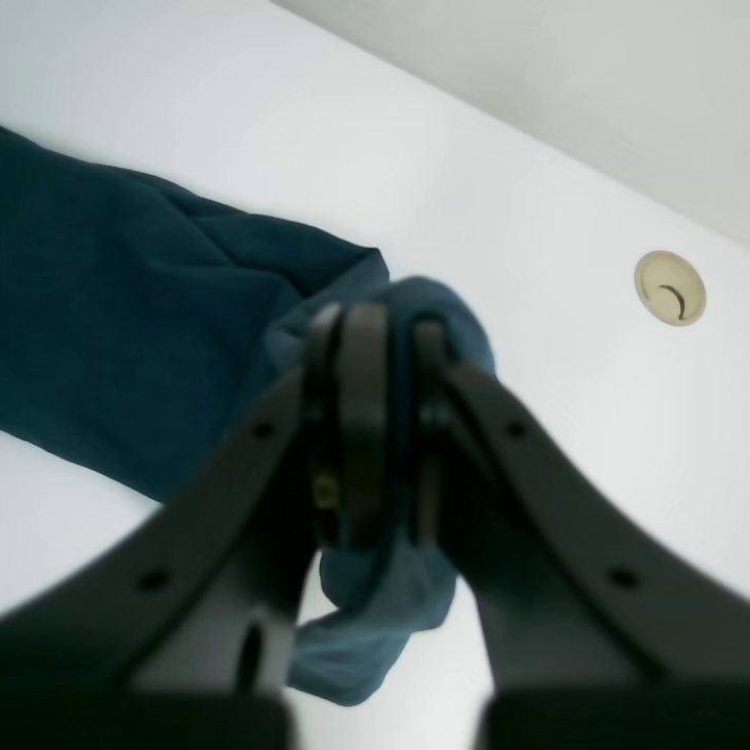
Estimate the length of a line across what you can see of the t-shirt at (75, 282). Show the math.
Real size ≈ 17.7 cm
Edges: (19, 436), (118, 169)
Size in pixels = sqrt((118 - 19)^2 + (436 - 169)^2) = 285 px
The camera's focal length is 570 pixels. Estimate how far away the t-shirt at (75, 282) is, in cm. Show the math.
Distance = focal length * real size / size in pixels = 570 * 17.7 / 285 = 35.4 cm
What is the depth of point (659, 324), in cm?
45.4
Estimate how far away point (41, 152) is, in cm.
36.0
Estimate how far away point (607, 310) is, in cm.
44.5
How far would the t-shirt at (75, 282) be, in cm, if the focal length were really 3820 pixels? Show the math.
Distance = focal length * real size / size in pixels = 3820 * 17.7 / 285 = 237.2 cm
